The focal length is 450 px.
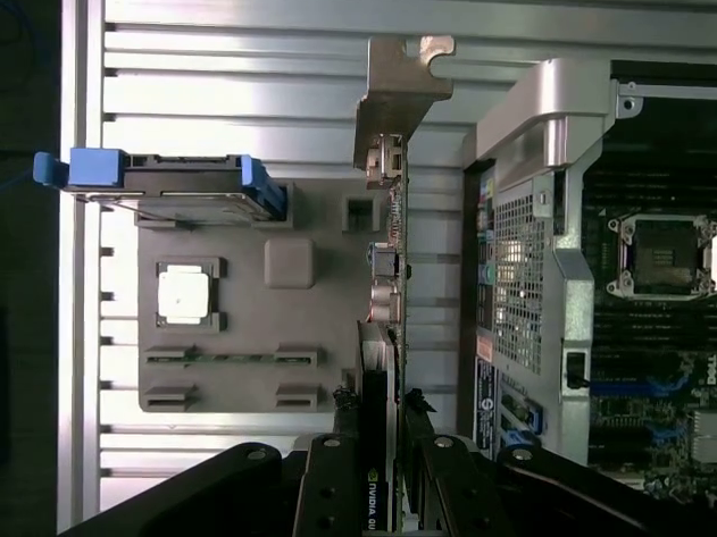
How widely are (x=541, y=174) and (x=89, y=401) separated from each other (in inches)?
16.32

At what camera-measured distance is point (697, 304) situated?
1.284 feet

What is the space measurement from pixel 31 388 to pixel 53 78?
863 millimetres

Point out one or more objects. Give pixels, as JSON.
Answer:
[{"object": "gpu", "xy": [392, 221]}]

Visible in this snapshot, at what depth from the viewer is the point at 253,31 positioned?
1.318ft

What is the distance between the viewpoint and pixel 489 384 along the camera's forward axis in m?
0.39

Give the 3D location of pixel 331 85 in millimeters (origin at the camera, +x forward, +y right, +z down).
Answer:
(403, -25, -165)

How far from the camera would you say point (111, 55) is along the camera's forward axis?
40.0 centimetres

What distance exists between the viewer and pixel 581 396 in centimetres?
23.9

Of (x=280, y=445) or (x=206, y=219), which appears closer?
(x=206, y=219)

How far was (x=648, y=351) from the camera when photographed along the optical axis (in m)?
0.39

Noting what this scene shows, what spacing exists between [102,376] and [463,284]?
33.3 cm

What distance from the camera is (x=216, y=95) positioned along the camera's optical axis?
15.79 inches

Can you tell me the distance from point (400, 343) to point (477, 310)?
259 millimetres

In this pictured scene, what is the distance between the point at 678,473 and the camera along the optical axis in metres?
0.40

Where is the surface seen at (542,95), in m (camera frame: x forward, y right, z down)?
(0.243, 0.100, -0.094)

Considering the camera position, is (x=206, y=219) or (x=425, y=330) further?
(x=425, y=330)

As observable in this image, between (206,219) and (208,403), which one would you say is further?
(208,403)
